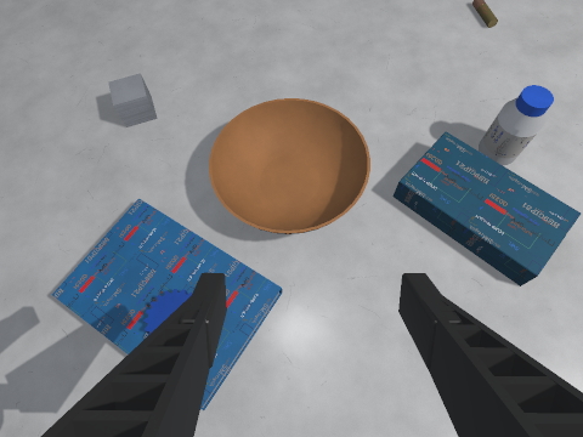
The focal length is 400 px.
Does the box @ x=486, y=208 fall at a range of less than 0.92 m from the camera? Yes
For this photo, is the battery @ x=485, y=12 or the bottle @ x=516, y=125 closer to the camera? The bottle
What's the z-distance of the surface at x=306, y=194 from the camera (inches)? 18.0 in
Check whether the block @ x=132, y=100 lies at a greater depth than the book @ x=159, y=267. Yes
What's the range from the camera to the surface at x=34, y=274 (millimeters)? 425 mm
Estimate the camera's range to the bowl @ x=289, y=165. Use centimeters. 47.5 cm
